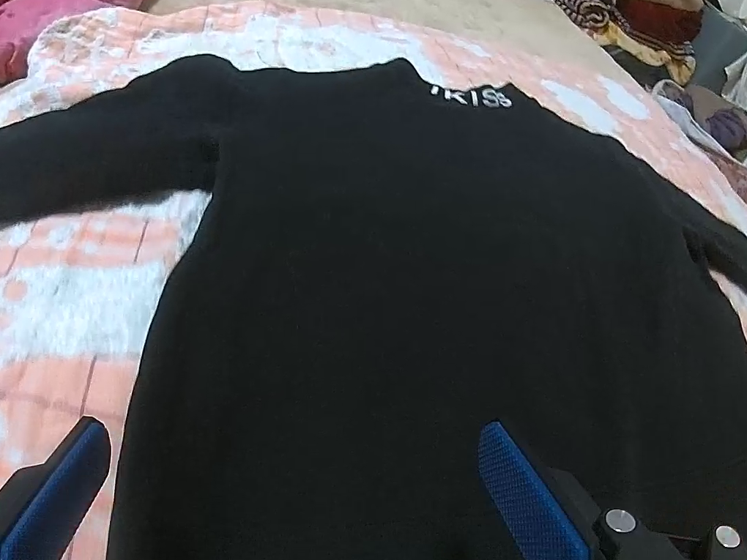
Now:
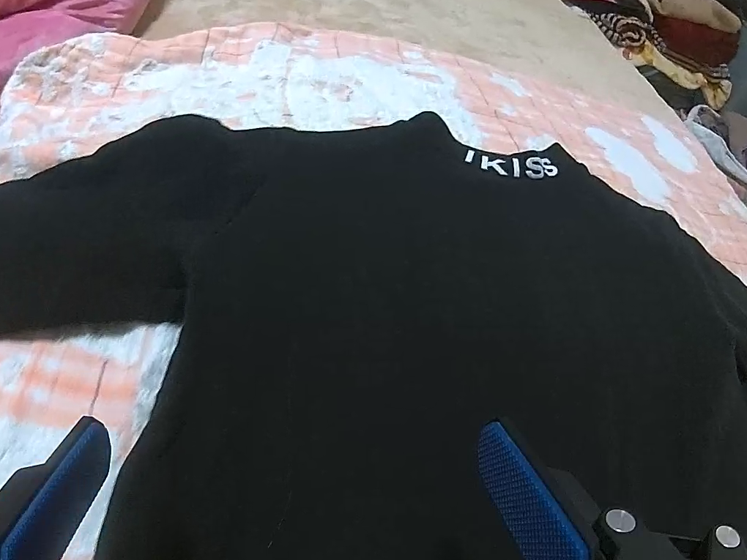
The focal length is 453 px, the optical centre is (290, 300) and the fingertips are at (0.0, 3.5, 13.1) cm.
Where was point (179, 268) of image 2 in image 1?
[209, 149]
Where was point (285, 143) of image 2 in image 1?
[284, 79]
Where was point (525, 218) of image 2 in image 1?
[484, 140]
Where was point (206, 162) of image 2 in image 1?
[223, 87]
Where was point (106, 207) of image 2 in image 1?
[140, 119]
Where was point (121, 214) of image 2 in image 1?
[154, 122]
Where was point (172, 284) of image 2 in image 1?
[204, 160]
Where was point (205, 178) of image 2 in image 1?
[222, 98]
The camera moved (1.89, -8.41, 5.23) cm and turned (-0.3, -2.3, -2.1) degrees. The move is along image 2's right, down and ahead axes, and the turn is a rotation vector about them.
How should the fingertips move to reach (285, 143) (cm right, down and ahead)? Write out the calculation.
Same point in image 1: (284, 79)
Lens distortion: too large to triangulate
Estimated depth ≈ 30.4 cm
Right of the camera ≈ -0.4 cm
Down from the camera ≈ -11.0 cm
From the fingertips = (right, down, depth) − fingertips = (-0.4, -11.0, 30.4) − (0.0, 3.5, 13.1) = (-0.4, -14.5, 17.3) cm
If I closed now, would that point be between the fingertips? no
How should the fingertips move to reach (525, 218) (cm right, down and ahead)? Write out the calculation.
Same point in image 1: (484, 140)
Lens distortion: too large to triangulate
Estimated depth ≈ 28.0 cm
Right of the camera ≈ 16.3 cm
Down from the camera ≈ -5.7 cm
From the fingertips = (right, down, depth) − fingertips = (16.3, -5.7, 28.0) − (0.0, 3.5, 13.1) = (16.3, -9.2, 14.9) cm
If I closed now, would that point be between the fingertips? no
